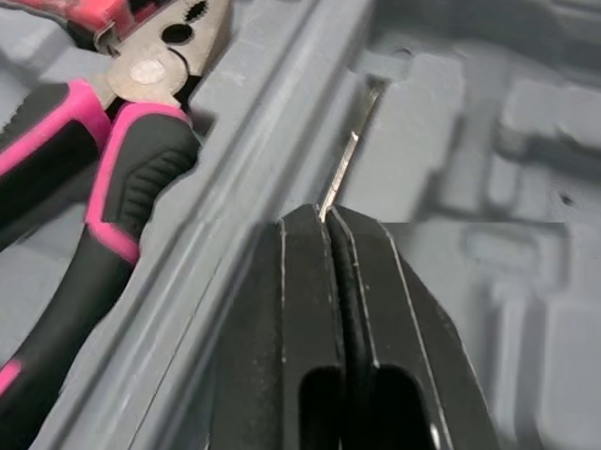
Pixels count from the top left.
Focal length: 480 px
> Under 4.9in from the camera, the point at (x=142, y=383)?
Yes.
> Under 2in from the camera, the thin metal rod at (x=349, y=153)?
No.
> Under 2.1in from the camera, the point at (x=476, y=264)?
No.
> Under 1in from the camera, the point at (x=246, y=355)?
No.
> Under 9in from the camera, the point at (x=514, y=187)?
Yes.
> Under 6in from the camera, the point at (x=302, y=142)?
Yes.
